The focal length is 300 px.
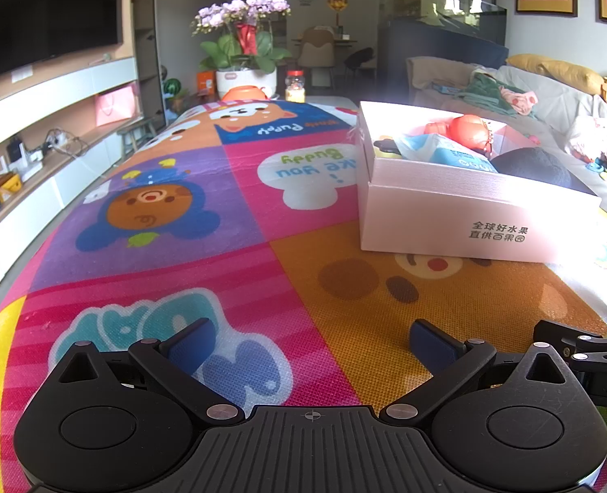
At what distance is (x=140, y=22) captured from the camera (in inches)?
68.99

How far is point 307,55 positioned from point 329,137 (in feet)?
11.673

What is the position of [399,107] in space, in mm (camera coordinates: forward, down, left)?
(304, -155, -107)

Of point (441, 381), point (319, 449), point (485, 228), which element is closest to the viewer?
point (319, 449)

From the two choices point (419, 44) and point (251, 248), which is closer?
point (251, 248)

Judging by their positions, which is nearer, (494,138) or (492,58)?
(494,138)

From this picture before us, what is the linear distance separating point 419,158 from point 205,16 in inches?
47.97

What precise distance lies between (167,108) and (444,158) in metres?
3.044

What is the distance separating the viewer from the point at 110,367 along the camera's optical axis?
0.078 metres

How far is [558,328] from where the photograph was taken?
11.4 centimetres

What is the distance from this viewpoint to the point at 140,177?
28.8cm

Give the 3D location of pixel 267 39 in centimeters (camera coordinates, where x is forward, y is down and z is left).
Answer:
(101.6, -83.3, 15.2)

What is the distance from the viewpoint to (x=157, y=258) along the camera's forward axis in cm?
19.6

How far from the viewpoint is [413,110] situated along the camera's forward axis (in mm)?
303

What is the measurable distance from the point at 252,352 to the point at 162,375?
73 millimetres

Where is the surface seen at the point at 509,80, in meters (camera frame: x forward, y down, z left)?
(1.396, -1.073, -1.311)

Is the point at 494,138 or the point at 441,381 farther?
the point at 494,138

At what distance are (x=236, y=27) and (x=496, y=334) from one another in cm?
127.9

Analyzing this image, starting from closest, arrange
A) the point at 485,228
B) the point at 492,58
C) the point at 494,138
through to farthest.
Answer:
the point at 485,228
the point at 494,138
the point at 492,58

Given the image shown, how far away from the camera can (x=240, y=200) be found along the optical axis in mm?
264

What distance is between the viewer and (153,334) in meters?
0.147

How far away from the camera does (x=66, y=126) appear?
4.863ft

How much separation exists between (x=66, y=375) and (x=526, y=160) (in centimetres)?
30.1
